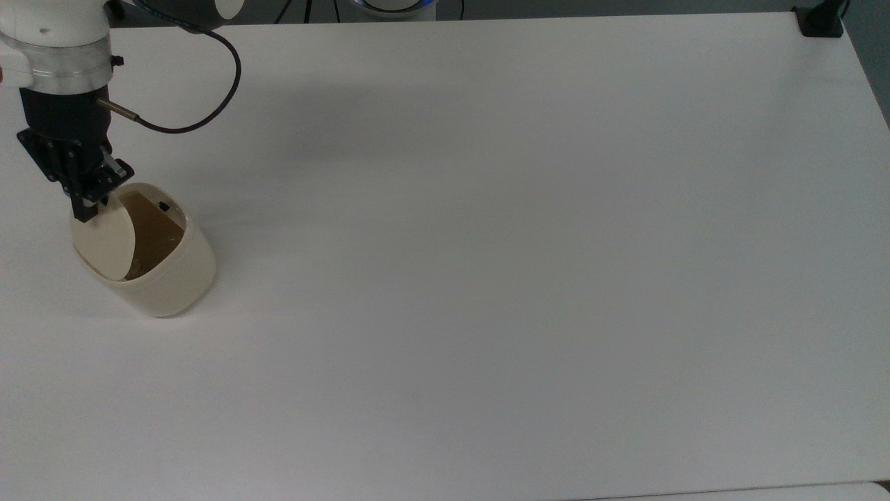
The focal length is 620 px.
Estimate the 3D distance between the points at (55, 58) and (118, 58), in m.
0.067
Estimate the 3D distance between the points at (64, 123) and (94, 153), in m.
0.044
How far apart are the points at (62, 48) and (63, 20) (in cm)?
2.4
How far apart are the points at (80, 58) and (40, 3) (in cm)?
5.4
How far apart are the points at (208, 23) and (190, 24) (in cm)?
1.6
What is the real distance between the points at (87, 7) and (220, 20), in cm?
10.9
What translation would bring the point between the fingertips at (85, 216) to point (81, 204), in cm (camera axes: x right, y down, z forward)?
1.0, -1.2, -2.3
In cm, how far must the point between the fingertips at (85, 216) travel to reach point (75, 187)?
5.5
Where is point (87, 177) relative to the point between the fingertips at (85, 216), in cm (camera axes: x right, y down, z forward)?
3.0, -3.8, -4.8
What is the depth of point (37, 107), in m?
0.572
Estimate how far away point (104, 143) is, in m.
0.627
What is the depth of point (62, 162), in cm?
64.4
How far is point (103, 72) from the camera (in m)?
0.576
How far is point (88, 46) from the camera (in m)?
0.546
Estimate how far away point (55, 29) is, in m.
0.521
